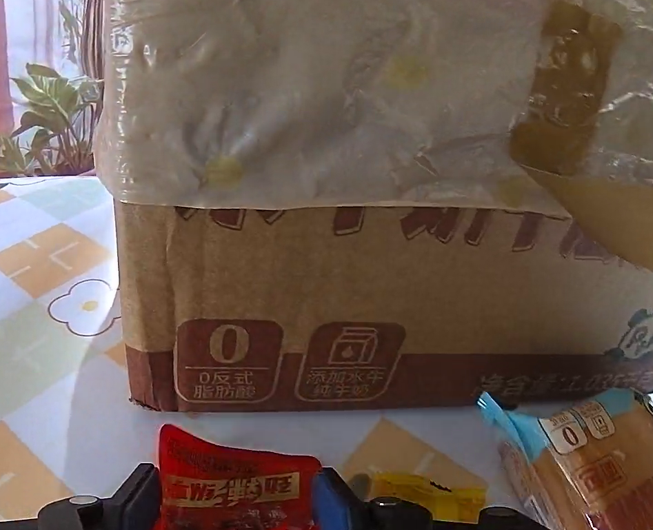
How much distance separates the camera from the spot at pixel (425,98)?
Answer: 128 mm.
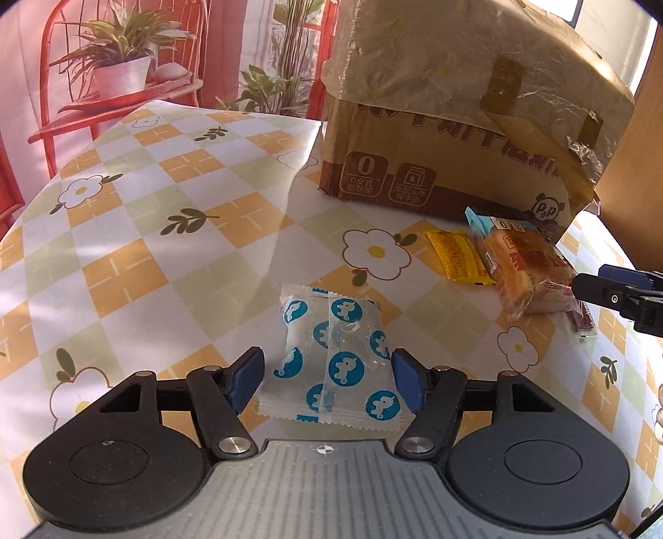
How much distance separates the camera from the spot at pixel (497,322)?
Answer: 213 mm.
